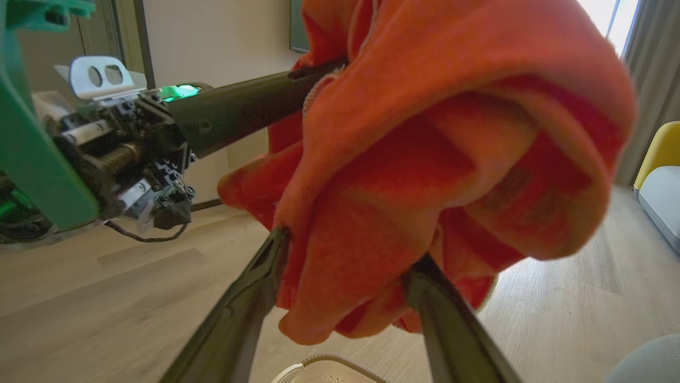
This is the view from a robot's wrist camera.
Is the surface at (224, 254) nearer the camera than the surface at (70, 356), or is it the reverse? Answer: It's the surface at (70, 356).
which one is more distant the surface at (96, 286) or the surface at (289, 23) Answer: The surface at (289, 23) lies farther out.
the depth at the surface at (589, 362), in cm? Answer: Close to 65.9cm.
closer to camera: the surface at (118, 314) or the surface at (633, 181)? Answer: The surface at (118, 314) is the nearer one.
